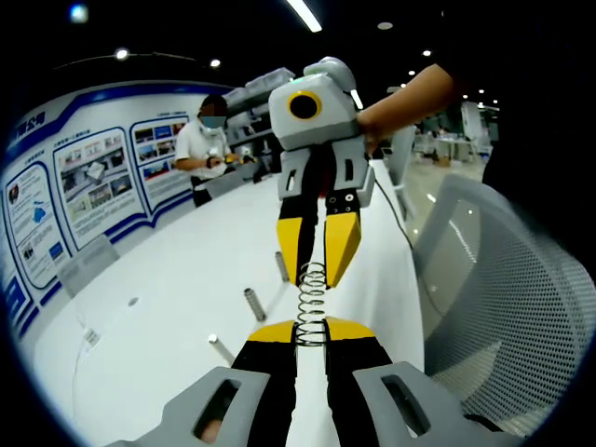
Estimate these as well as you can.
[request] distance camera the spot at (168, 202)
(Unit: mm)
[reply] around 1974mm
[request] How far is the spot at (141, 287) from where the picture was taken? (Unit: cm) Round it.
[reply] around 40cm
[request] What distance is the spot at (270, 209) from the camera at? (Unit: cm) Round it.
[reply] around 78cm
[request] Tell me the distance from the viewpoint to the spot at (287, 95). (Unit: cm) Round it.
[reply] around 13cm
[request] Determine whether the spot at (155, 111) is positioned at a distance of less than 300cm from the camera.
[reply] yes
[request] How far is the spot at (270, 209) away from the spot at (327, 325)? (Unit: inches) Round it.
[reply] around 28in
